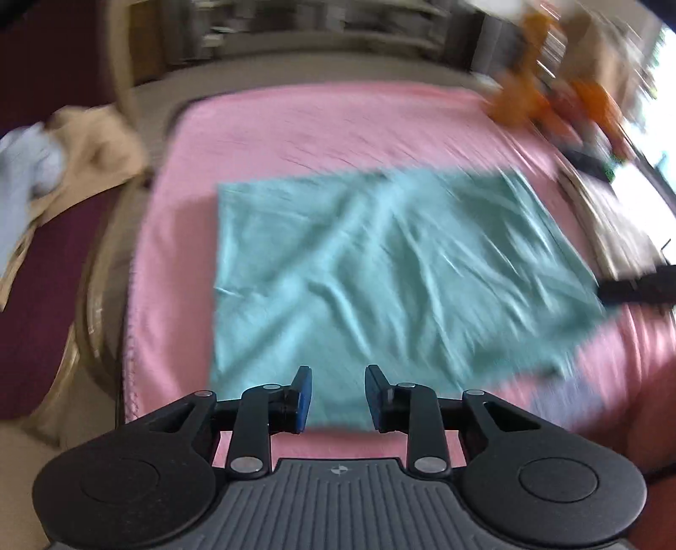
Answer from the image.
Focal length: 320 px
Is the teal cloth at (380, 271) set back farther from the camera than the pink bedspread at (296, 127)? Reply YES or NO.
NO
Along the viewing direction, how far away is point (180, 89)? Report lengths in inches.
52.4 inches
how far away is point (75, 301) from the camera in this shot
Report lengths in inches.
8.1 inches
